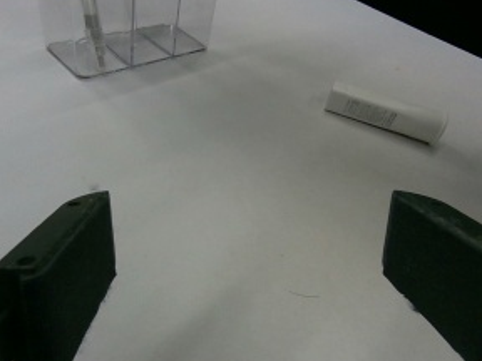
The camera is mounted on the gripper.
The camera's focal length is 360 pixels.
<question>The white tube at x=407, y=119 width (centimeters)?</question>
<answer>Just about 2.1 cm.</answer>
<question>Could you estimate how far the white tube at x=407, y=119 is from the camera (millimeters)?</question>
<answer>Maybe 276 mm.</answer>
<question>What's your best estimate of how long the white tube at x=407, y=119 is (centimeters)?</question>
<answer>About 8.8 cm, I think.</answer>
